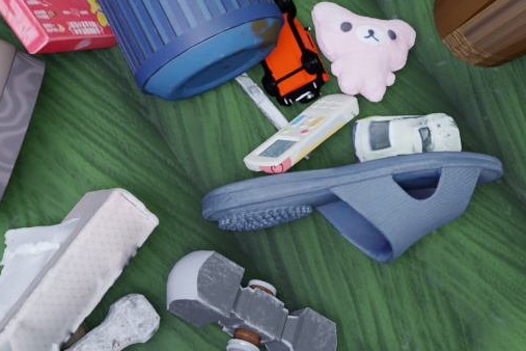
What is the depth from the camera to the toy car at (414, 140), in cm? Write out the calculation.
Edges: (353, 141), (459, 129)
True span parallel to the image plane ≈ 9.5 cm
Span in the image = √((459 - 353)² + (141 - 129)²) = 107 px
Focal length ≈ 950 px
Distance from the camera = focal length · true span / span in the image = 950 · 9.5 / 107 = 84.3 cm
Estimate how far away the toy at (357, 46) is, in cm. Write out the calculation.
Edges: (311, 16), (415, 42)
True span parallel to the image plane ≈ 9.6 cm
Span in the image = √((415 - 311)² + (42 - 16)²) = 107 px
Distance from the camera = focal length · true span / span in the image = 950 · 9.6 / 107 = 85.2 cm
